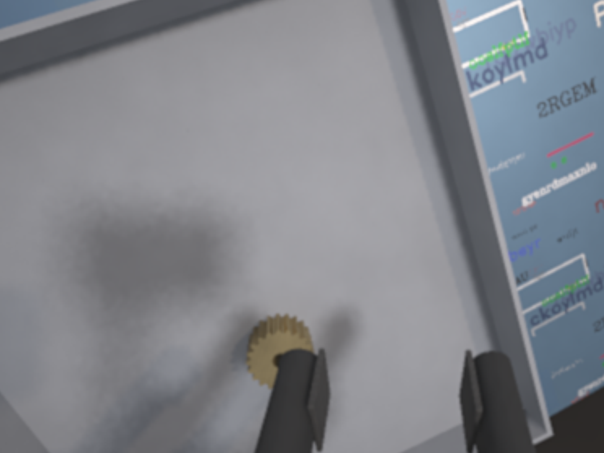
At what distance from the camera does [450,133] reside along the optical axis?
0.706 feet

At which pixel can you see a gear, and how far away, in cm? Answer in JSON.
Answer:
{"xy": [271, 343], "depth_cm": 22.4}

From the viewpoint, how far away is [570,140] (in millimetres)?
234

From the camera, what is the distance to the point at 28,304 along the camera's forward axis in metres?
0.235

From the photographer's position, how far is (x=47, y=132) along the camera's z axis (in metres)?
0.219

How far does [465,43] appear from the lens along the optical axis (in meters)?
0.220

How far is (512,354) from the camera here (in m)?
0.243

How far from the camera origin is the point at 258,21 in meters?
0.212

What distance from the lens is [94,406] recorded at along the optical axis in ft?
0.819

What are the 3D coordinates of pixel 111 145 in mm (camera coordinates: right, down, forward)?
(-84, -37, 221)

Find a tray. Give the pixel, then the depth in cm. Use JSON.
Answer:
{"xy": [166, 234], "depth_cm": 23.1}

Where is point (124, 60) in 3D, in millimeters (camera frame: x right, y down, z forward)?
(-75, -73, 214)
